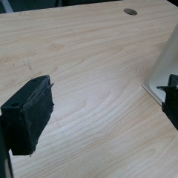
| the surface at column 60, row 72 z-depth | 32.6 cm |
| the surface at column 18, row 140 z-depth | 7.6 cm |
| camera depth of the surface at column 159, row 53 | 41.5 cm |
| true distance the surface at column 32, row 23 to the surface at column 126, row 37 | 25.3 cm |
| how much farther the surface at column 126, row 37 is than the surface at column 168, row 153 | 19.5 cm |
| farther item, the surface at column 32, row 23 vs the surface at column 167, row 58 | The surface at column 32, row 23 |
